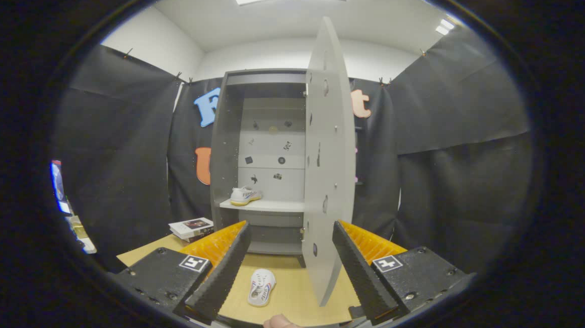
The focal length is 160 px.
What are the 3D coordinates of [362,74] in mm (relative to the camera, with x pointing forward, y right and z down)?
(1084, 609, -880)

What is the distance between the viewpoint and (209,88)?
0.981 meters

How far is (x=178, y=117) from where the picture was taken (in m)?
0.930

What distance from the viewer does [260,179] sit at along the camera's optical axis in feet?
2.569

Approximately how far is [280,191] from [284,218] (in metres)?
0.183

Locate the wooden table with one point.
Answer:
[295, 294]

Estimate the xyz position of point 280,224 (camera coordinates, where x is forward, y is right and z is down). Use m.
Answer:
(0.806, -0.064, 0.369)

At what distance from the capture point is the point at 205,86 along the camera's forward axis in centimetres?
97.5

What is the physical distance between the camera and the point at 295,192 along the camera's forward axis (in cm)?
78.1

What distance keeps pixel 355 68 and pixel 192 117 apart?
1.428 m

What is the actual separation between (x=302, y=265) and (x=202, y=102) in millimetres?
1304

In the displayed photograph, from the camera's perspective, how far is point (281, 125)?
804mm

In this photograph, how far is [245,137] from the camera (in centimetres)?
79.1

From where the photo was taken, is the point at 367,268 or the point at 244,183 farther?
the point at 244,183

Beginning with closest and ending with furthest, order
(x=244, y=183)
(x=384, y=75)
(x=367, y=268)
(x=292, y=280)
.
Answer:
(x=367, y=268) < (x=292, y=280) < (x=244, y=183) < (x=384, y=75)

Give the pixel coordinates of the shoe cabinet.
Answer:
(226,143)

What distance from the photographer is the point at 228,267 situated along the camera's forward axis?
0.077 meters

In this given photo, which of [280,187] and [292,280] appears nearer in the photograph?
[292,280]

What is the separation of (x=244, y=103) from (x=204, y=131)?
1.353 feet
